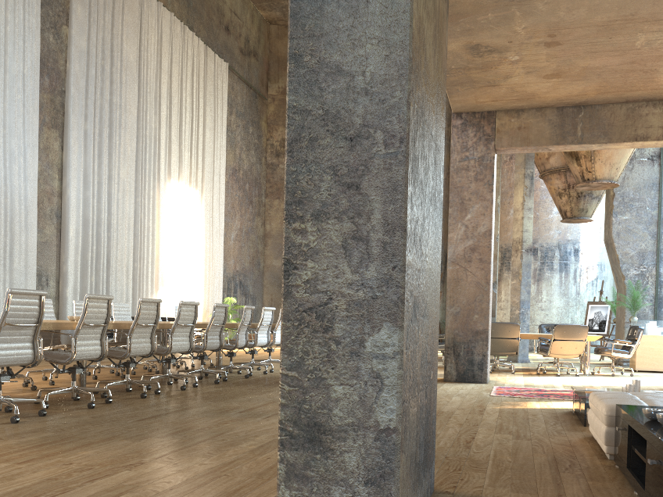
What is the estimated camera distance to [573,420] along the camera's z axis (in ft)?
20.0

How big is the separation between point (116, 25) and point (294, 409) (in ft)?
50.4

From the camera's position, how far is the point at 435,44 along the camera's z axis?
307 centimetres

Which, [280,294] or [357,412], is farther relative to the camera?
[280,294]

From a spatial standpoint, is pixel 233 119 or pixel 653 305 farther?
pixel 233 119

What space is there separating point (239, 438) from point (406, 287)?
2678 mm

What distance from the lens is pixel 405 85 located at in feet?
7.99

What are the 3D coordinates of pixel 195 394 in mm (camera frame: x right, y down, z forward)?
(-1477, 1580, 7312)

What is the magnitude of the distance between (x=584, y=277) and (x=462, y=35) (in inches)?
662

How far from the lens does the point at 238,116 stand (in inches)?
914

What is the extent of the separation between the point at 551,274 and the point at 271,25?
13.4 m

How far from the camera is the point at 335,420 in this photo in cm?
237

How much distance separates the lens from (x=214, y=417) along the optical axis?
561 cm

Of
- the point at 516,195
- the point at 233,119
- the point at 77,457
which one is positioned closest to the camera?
the point at 77,457

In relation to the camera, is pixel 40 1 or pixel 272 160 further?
pixel 272 160

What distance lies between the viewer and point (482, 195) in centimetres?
996

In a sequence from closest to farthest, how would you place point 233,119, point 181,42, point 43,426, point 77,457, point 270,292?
point 77,457 → point 43,426 → point 181,42 → point 233,119 → point 270,292

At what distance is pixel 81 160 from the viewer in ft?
47.5

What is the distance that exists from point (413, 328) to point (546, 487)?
4.99 feet

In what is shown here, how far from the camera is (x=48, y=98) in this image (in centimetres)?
1388

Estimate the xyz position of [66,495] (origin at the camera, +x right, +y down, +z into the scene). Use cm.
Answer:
(-123, 113, 303)

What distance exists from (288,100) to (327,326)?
2.69ft

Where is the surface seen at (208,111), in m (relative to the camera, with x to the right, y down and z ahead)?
(-3.59, -3.94, 20.57)
